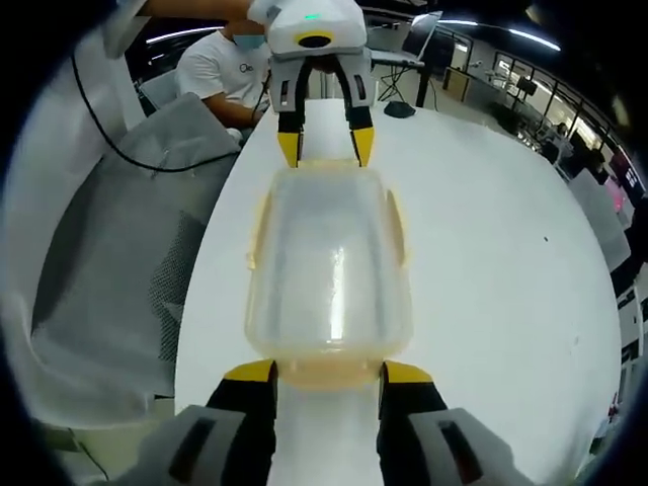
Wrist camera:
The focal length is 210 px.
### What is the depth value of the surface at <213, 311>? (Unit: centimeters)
20.0 cm

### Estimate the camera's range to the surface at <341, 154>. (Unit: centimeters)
32.8 cm

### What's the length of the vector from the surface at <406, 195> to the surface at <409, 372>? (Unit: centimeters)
24.9 cm

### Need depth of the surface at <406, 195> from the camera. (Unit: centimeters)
27.8 cm

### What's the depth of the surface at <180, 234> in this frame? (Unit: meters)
0.250 m

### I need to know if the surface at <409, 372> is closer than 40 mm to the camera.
no

